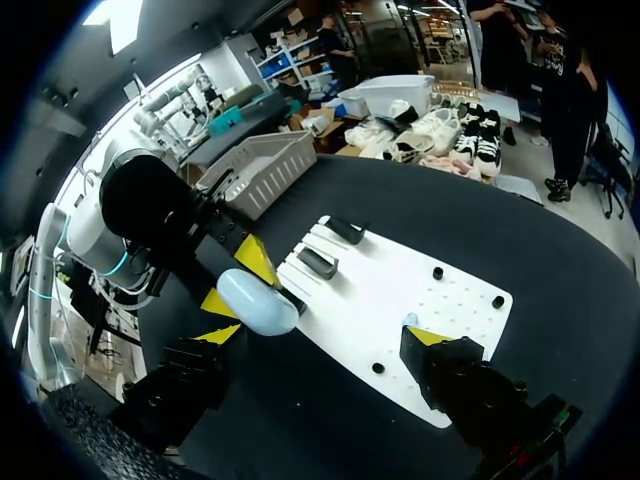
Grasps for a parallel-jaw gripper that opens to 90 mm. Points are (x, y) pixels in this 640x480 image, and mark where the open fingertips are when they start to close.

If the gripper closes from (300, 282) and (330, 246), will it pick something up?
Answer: Yes

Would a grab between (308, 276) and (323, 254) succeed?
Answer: Yes

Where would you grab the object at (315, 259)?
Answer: [[311, 281], [331, 256]]

